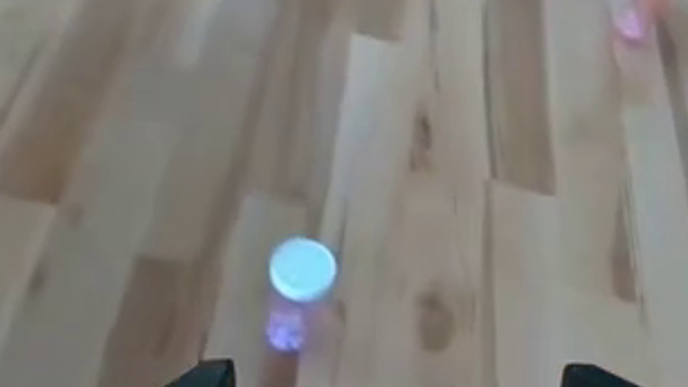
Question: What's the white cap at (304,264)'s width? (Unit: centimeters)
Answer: The white cap at (304,264): about 2.7 centimeters.

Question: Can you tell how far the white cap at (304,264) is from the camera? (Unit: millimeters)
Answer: Roughly 302 millimeters from the viewpoint.

